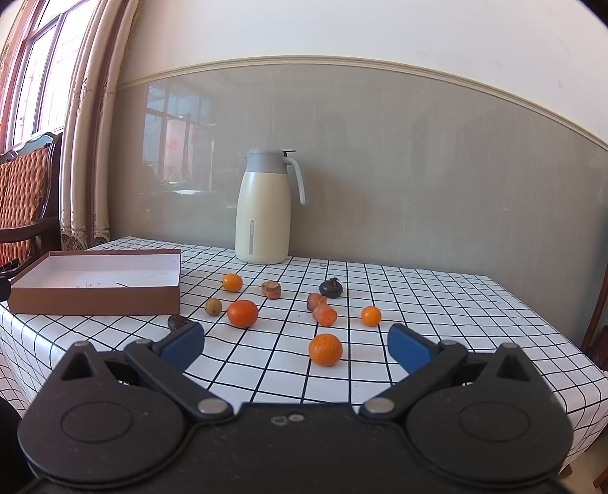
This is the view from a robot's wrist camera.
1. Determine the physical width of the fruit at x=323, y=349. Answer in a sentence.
The estimated width of the fruit at x=323, y=349 is 40 mm.
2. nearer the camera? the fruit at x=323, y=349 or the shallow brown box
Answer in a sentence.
Of the fruit at x=323, y=349 and the shallow brown box, the lower depth value goes to the fruit.
